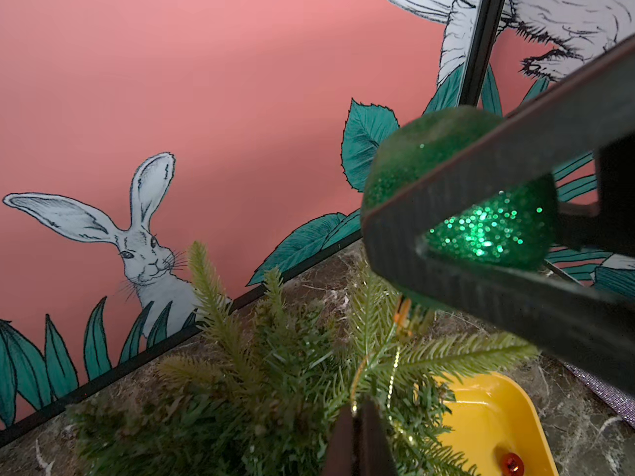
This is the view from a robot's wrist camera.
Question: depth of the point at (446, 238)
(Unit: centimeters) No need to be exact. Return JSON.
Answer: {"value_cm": 7}

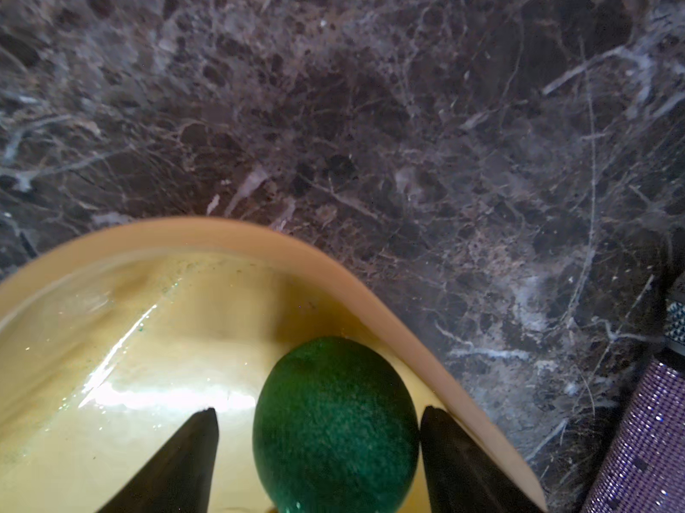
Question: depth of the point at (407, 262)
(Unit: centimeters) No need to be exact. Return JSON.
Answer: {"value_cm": 13}

